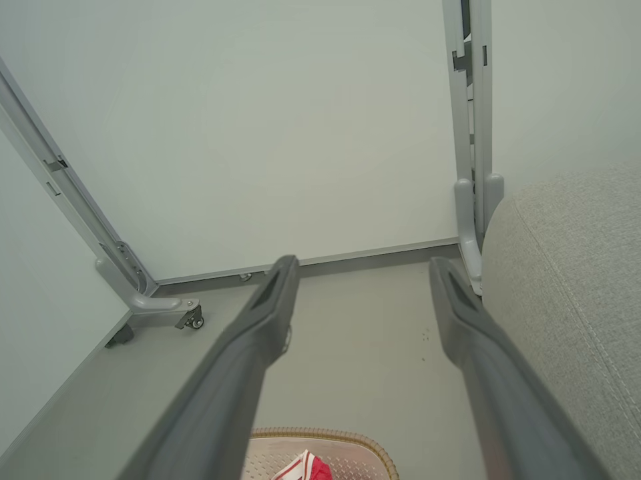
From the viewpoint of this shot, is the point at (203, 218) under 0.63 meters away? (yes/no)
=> no
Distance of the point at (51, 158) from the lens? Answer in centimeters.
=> about 85.9 centimeters
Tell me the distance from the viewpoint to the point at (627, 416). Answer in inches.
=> about 7.7 inches
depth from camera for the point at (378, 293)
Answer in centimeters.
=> about 84.2 centimeters
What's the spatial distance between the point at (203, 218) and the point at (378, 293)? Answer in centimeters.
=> about 51.2 centimeters
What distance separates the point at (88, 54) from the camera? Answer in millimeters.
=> about 725 millimeters
